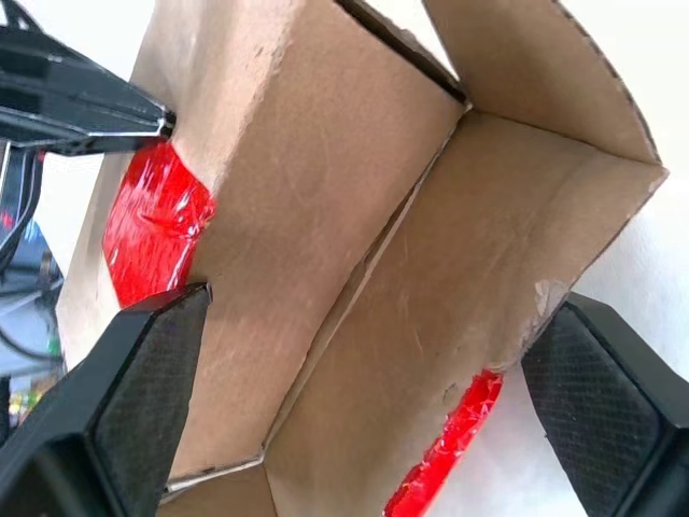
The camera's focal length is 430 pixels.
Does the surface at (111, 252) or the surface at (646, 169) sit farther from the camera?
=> the surface at (111, 252)
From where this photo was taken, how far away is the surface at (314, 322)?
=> 13.4cm
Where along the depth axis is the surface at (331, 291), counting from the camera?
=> 13.0cm
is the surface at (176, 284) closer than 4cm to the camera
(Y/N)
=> N
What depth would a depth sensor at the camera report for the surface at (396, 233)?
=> 12.2cm
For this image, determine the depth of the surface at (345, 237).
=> 11.8cm
